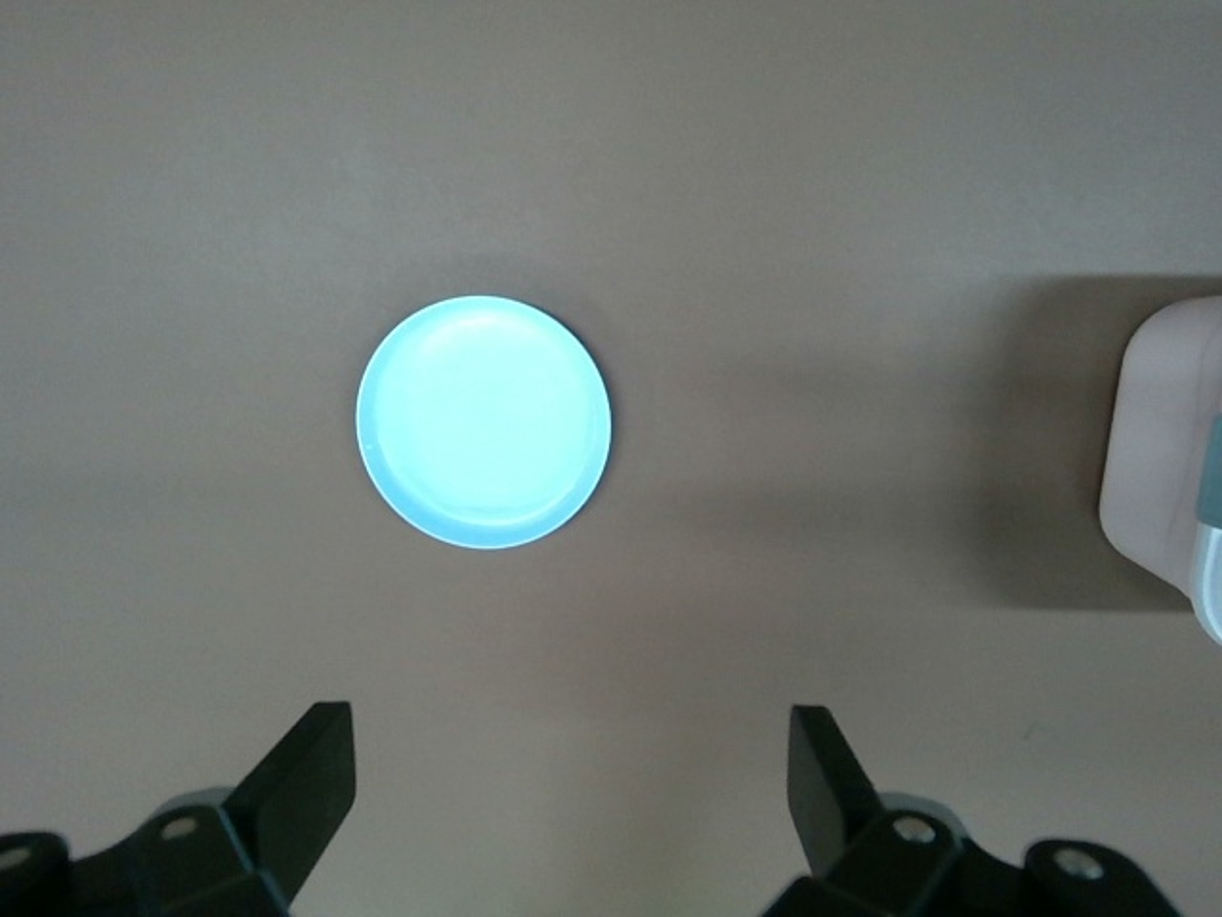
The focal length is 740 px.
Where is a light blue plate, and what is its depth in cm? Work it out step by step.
Location: (482, 400)
Opposite edges: (358, 422), (610, 422)
Size in pixels = 610 - 358 = 252 px
True size: about 18.5 cm
Depth = focal length * true size / size in pixels = 740 * 18.5 / 252 = 54.3 cm
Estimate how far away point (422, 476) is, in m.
0.563
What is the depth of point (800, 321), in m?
0.540
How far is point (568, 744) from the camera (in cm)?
61.5
